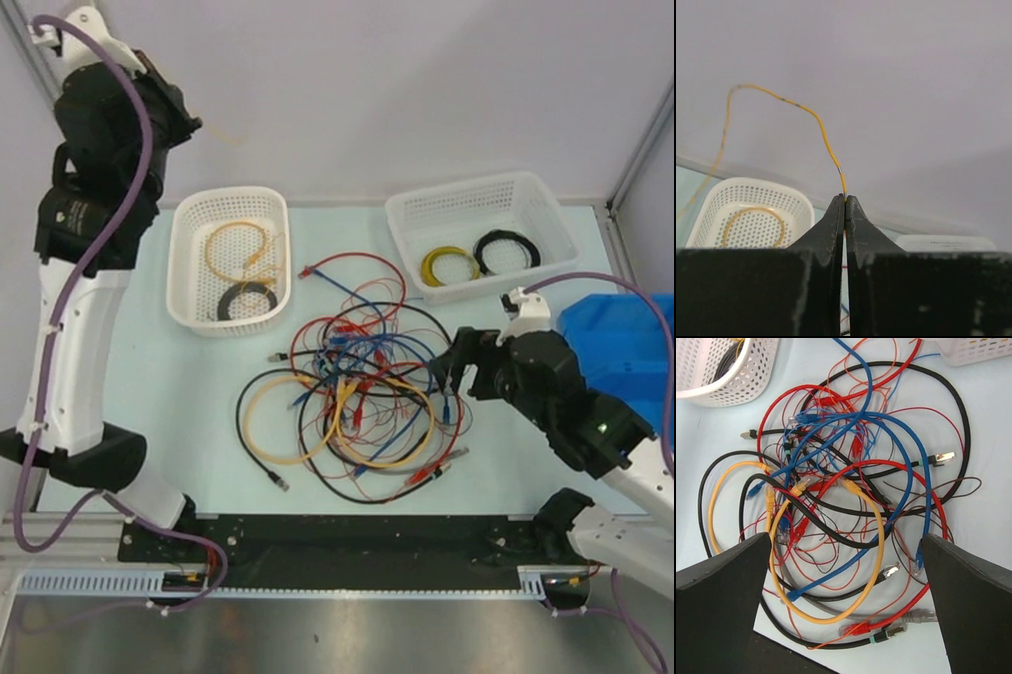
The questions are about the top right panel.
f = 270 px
**Question:** the depth at point (799, 207) in cm?
**Answer:** The picture puts point (799, 207) at a depth of 68.5cm.

**Question:** Which is the more distant of point (800, 60) and point (860, 182)?
**Answer:** In terms of distance to the camera, between point (800, 60) and point (860, 182) the larger belongs to point (860, 182).

**Question:** what is distance between point (800, 60) and point (860, 182)
Measure in cm.
**Answer:** The estimated distance from point (860, 182) to point (800, 60) is 35.0cm.

**Question:** need distance point (781, 151) to point (1001, 174)
Measure in cm.
**Answer:** Point (781, 151) and point (1001, 174) sit about 53.2cm from each other.

